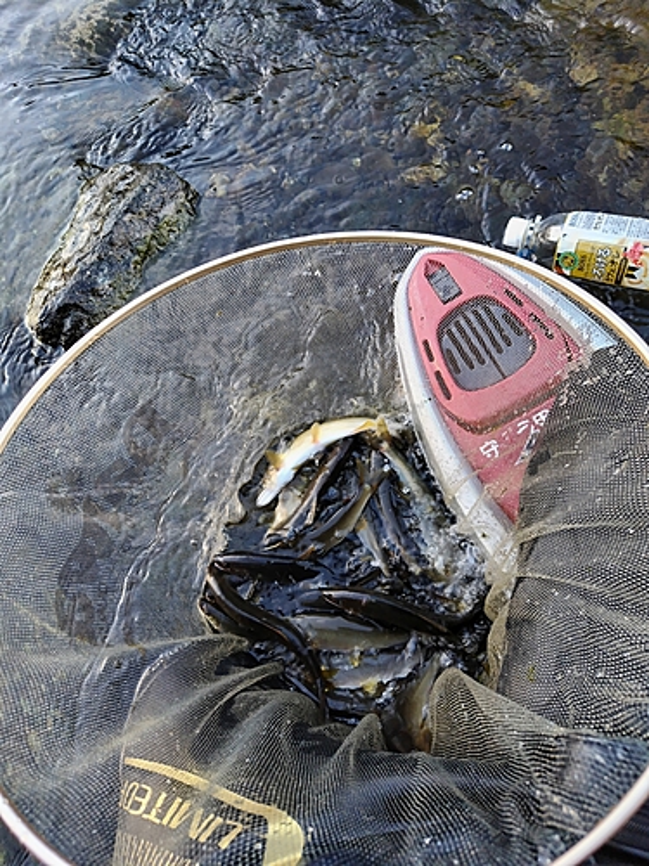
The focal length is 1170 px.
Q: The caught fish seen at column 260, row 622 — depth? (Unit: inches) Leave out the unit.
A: 37.4
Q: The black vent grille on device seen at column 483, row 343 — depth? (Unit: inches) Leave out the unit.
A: 36.9
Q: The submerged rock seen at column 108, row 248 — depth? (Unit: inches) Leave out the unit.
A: 51.3
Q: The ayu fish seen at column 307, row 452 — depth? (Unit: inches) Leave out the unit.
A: 40.5
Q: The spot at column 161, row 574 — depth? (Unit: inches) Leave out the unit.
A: 37.4
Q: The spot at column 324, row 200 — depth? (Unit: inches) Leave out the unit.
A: 52.2
